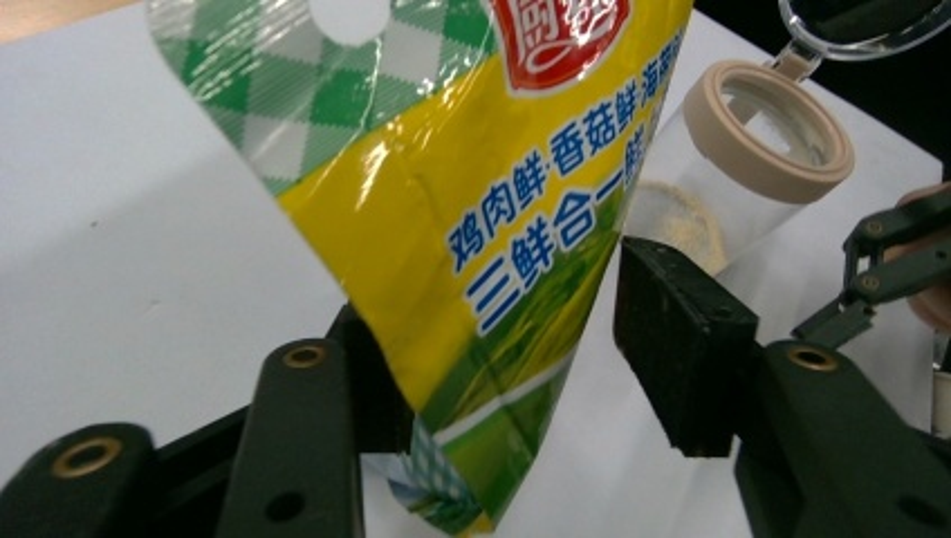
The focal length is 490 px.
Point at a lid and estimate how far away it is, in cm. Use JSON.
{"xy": [795, 164], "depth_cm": 20.4}
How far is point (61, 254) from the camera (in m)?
0.194
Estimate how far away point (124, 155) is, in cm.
22.5
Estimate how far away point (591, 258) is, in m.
0.066
